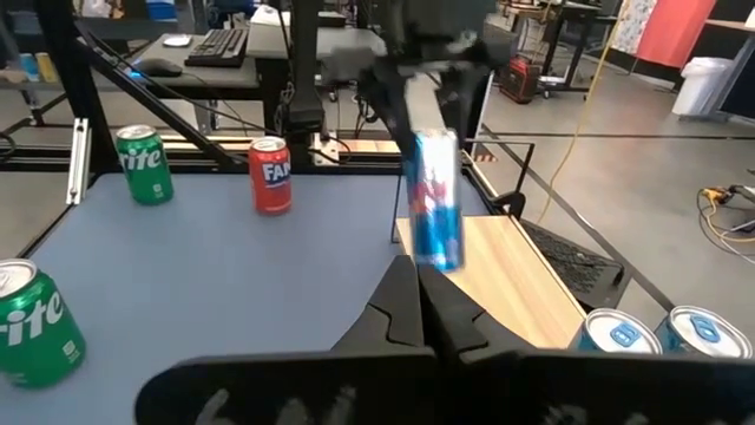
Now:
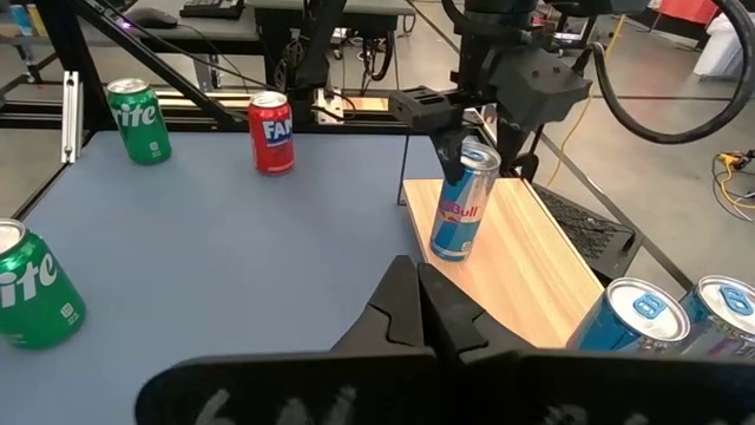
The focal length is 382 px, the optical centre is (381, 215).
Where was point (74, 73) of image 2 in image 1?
[84, 120]
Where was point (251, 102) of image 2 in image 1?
[252, 145]
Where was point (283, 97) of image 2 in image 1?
[282, 141]
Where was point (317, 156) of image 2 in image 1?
[314, 196]
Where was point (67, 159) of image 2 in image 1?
[72, 201]
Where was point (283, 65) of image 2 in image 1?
[281, 110]
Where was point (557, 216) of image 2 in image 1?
[546, 251]
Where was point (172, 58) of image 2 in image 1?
[175, 103]
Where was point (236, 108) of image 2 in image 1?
[236, 150]
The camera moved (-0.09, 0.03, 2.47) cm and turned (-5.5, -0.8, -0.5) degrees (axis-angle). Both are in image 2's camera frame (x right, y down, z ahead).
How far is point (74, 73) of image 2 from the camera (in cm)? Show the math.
Same point in image 1: (84, 120)
Lens distortion: small
Corrected for the turn = (84, 120) rotated by (5.5, 0.8, 0.5) degrees = (85, 79)
Shift in x = 85 − 74 = 11 px
Pixels from centre = 85 − 381 = -296 px
Depth = (focal length × move right − pixels from centre × move ahead) ÷ shift = (382 × (-0.09) − (-296) × 2.47) ÷ 11 = (-34.38 − (-731.12)) ÷ 11 = 696.74 ÷ 11 = 63.3 cm
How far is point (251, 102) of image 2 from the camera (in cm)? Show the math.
Same point in image 1: (252, 145)
Lens distortion: small
Corrected for the turn = (252, 145) rotated by (5.5, 0.8, 0.5) degrees = (256, 106)
Shift in x = 256 − 251 = 5 px, too small to triangulate
Estimated depth ≈ 57.0 cm
